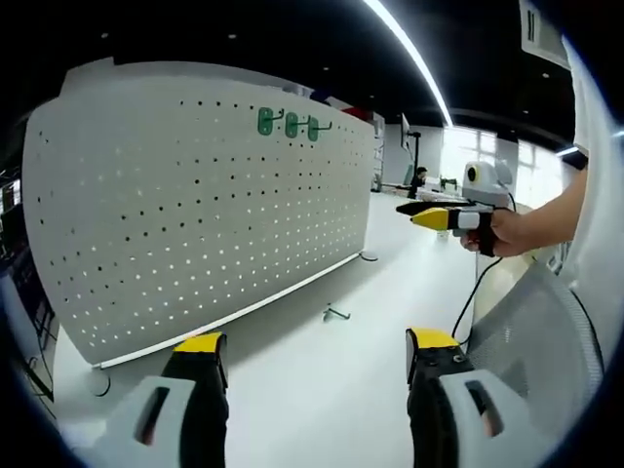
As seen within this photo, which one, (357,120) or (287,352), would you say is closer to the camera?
(287,352)

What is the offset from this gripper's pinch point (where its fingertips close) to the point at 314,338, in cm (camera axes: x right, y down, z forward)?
(0.2, 10.6, 17.2)

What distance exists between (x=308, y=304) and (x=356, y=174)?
0.32 meters

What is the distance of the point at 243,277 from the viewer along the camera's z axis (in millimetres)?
318

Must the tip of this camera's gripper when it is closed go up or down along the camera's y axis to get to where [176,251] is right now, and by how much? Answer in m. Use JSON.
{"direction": "up", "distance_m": 0.034}

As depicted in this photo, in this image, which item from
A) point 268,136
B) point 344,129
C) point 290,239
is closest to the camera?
point 268,136

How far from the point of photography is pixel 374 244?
2.265 ft

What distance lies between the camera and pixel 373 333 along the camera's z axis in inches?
12.09

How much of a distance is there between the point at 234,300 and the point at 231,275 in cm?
4.9

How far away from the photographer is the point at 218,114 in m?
0.21

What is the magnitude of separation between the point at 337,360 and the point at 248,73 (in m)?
3.48

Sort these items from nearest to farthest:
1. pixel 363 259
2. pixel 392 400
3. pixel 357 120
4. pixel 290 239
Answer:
pixel 392 400, pixel 290 239, pixel 357 120, pixel 363 259

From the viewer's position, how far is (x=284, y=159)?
313 millimetres

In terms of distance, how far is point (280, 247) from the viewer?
0.36m

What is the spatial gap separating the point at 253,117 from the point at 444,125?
6104 millimetres

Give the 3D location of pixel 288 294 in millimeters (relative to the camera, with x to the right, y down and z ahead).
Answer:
(-54, 114, 404)

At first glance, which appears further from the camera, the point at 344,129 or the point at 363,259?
the point at 363,259

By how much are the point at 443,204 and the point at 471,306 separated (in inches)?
10.49

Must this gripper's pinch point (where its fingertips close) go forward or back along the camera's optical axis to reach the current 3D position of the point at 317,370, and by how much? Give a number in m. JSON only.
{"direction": "forward", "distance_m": 0.114}

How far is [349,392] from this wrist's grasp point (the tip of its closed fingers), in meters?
0.17

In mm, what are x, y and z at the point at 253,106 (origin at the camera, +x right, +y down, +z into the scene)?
(-88, -188, 241)

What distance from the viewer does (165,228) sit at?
0.21m

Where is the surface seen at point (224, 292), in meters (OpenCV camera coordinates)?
(-0.143, 0.084, 0.298)

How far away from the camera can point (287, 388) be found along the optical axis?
208 mm

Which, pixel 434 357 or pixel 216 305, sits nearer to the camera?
pixel 434 357

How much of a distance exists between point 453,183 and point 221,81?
4.32m

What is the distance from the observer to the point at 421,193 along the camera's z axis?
3207mm
